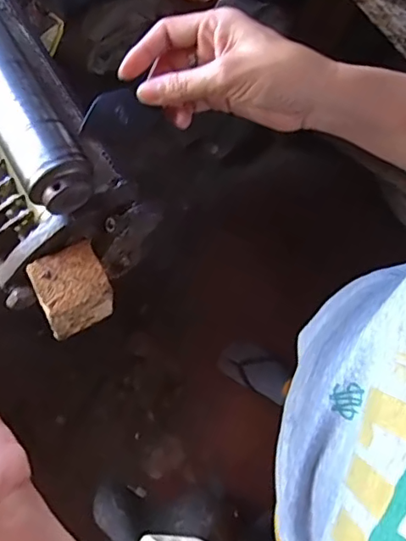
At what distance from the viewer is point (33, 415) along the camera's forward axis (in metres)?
1.253

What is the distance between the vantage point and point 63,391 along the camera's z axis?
1.274 meters

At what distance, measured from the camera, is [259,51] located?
0.305 meters

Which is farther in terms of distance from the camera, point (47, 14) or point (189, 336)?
point (189, 336)

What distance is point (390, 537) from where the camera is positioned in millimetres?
246

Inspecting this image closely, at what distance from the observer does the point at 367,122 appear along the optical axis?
1.087 feet

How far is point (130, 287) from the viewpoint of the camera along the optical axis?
132.8cm

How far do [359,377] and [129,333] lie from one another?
1.013 m

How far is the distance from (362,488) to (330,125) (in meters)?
0.209

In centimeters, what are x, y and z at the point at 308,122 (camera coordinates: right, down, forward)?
(6.9, -10.0, 33.9)

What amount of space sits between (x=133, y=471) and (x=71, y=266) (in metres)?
1.037

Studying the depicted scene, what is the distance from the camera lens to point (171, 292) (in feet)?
4.525

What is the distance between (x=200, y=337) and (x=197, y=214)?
31.7cm

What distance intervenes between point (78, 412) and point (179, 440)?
0.238m

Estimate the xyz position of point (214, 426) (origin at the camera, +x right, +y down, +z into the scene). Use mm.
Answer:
(24, 329, 1252)

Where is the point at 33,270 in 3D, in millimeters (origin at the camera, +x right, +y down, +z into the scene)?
(-103, -3, 322)

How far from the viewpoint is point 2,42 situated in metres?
0.313

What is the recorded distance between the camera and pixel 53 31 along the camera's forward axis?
0.593 m

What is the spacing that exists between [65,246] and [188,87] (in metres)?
0.126
